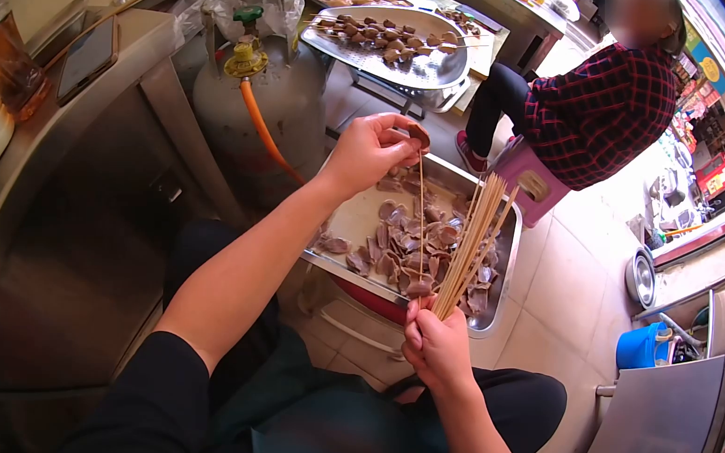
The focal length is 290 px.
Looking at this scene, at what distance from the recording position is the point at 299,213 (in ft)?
1.01

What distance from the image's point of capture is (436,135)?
120.3 cm

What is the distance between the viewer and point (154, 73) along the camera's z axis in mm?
250

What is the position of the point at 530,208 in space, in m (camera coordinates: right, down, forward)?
(0.614, -0.073, 0.922)

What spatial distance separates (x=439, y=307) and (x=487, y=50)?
0.70m

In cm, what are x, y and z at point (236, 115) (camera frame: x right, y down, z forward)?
(-24.4, -22.0, 49.5)

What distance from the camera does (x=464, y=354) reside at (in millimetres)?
296

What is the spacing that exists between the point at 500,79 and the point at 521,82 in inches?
4.07

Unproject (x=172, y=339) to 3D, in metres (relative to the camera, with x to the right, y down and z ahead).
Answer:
(-0.193, 0.114, 0.229)

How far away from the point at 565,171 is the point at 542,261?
0.56 m

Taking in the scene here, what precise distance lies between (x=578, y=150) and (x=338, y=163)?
2.242 ft

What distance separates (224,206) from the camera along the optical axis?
1.932 feet

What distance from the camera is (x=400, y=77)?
1.686 ft

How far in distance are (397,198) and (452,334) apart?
0.26 metres

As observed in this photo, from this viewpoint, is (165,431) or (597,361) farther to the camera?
(597,361)

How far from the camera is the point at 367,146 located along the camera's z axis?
32.4cm

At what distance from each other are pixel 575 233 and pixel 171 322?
165.5cm

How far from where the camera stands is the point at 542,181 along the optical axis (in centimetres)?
84.2

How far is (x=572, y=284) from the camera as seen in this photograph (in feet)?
3.51
